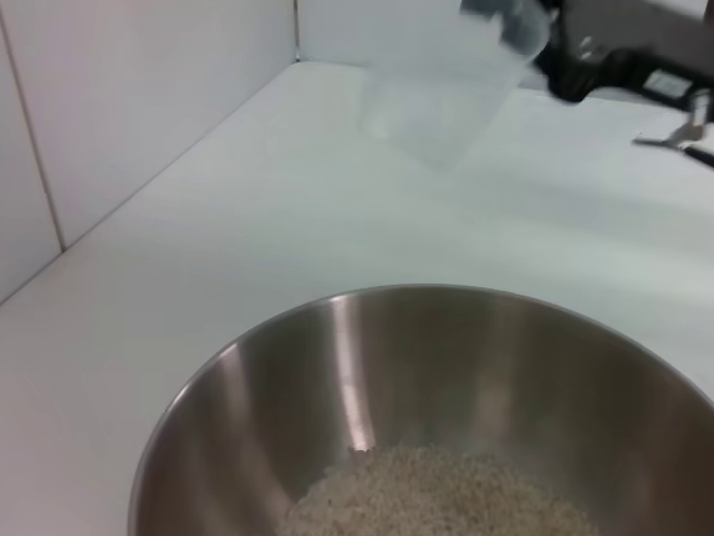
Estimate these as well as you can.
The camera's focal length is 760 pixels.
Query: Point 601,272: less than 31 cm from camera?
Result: No.
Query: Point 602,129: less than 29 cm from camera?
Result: No.
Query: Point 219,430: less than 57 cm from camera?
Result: Yes.
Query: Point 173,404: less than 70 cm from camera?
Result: Yes.
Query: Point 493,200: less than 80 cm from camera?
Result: Yes.
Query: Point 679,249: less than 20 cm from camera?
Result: No.
